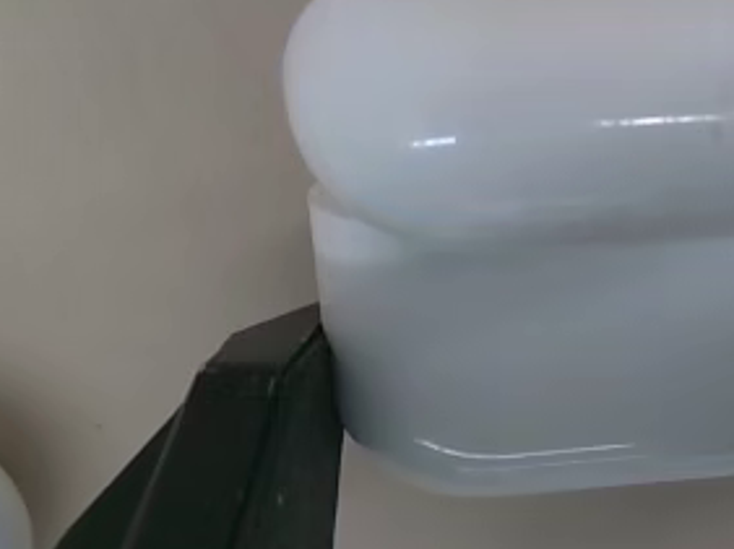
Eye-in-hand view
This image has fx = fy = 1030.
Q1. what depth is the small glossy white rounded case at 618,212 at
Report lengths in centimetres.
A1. ~7.0 centimetres

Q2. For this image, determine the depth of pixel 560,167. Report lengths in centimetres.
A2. ~6.9 centimetres

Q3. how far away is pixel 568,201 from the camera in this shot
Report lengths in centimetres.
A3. ~7.0 centimetres

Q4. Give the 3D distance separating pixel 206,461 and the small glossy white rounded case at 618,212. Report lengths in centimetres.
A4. ~3.4 centimetres

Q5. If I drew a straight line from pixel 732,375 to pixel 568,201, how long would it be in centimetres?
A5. ~2.6 centimetres

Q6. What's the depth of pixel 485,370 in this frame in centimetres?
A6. ~8.6 centimetres

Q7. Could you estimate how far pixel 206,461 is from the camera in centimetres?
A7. ~7.4 centimetres

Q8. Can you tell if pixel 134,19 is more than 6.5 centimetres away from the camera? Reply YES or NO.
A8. YES

